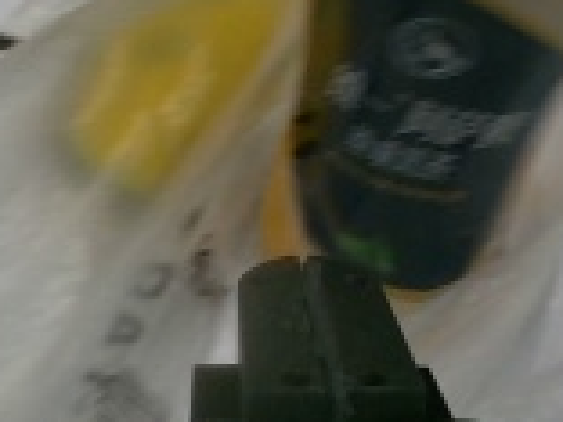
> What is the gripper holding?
Nothing that can be seen; its jaws look closed.
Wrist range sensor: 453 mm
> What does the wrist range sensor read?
The wrist range sensor reads 453 mm.
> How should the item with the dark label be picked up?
Grip it gently by its sides and avoid snagging the thin plastic around it.
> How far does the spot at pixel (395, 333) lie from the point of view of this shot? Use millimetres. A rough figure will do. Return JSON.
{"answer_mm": 91}
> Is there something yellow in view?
Yes, at the upper left.
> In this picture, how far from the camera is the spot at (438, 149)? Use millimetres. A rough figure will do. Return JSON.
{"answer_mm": 138}
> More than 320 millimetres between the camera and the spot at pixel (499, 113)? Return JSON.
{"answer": false}
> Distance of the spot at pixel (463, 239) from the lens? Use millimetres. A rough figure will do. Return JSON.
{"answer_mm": 160}
